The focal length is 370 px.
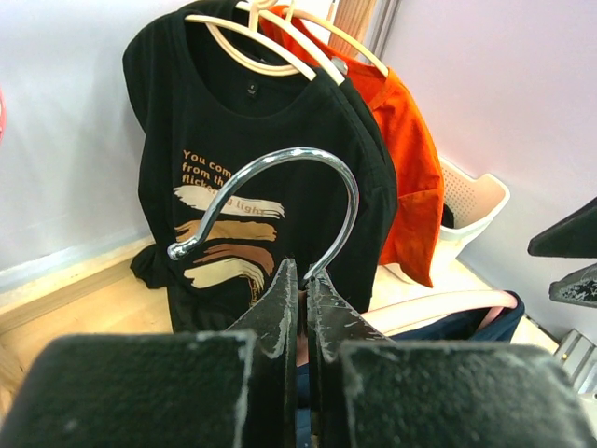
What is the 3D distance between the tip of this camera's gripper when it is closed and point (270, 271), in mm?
418

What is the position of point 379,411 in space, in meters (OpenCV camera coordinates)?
(0.006, 0.015, 0.030)

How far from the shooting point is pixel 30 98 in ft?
1.73

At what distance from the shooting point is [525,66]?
692 millimetres

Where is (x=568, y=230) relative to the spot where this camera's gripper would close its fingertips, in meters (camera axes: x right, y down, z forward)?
(0.177, -0.016, 0.092)

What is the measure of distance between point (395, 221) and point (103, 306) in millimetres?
535

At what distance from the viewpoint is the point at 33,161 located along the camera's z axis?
1.919 ft

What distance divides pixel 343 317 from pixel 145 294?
680 millimetres

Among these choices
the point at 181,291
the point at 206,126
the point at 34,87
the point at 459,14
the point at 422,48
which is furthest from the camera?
the point at 422,48

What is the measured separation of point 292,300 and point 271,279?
1.514 ft

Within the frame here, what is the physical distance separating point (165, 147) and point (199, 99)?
0.392 feet

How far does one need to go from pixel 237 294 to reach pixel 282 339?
1.944 feet

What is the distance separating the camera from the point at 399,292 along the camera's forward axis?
79.7 cm

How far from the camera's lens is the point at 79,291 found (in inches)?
25.56

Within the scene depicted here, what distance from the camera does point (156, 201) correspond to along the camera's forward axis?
0.60 m

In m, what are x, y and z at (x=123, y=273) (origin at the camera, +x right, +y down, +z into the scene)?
(-0.345, 0.094, 0.695)

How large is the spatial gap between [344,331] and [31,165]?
690 mm

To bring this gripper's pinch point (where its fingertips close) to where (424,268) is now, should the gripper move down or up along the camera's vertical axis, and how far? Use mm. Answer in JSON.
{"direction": "down", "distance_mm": 38}

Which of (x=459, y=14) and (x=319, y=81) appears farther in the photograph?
(x=459, y=14)

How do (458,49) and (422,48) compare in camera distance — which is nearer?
(458,49)

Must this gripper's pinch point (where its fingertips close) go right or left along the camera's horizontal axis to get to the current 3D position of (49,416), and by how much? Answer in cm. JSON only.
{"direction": "left", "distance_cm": 2.2}

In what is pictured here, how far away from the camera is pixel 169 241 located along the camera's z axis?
622 millimetres

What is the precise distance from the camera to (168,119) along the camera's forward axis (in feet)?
1.66

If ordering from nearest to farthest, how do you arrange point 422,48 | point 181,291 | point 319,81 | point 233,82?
point 319,81 < point 233,82 < point 181,291 < point 422,48

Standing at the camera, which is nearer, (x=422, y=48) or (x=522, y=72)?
(x=522, y=72)

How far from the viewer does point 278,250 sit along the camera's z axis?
1.711 ft

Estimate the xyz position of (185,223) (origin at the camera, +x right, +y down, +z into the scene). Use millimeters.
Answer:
(-188, -2, 579)
